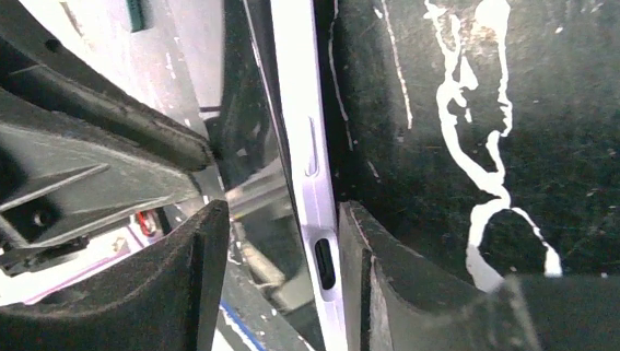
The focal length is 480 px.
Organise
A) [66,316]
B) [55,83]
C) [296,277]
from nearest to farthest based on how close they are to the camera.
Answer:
[66,316] → [296,277] → [55,83]

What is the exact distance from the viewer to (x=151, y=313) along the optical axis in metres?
0.073

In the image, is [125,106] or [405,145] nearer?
[405,145]

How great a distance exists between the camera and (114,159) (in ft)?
0.568

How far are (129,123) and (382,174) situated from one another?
10.8cm

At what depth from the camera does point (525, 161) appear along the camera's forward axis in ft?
0.327

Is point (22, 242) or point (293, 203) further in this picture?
point (22, 242)

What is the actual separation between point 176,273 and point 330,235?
0.214ft

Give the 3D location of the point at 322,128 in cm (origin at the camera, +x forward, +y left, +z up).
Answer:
(13.4, -0.3, 1.3)

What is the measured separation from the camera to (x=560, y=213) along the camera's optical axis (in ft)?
0.321

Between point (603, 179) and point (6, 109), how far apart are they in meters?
0.179

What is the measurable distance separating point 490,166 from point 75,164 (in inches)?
5.77

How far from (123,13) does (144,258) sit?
9.50 inches

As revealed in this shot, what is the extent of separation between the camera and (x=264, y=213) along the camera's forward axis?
167mm

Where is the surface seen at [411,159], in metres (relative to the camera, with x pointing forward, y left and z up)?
(0.129, -0.028, 0.005)

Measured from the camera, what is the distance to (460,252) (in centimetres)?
12.7

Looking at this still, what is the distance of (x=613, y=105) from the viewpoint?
0.081 meters

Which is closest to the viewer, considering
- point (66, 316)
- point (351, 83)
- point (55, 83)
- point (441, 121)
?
point (66, 316)

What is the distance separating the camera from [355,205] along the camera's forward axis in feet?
0.445

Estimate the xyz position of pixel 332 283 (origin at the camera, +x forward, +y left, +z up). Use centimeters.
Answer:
(15.2, -0.7, -3.4)

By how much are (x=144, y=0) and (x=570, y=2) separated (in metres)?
0.241

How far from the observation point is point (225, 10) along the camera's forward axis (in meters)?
0.133

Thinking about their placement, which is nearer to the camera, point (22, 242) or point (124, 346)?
point (124, 346)
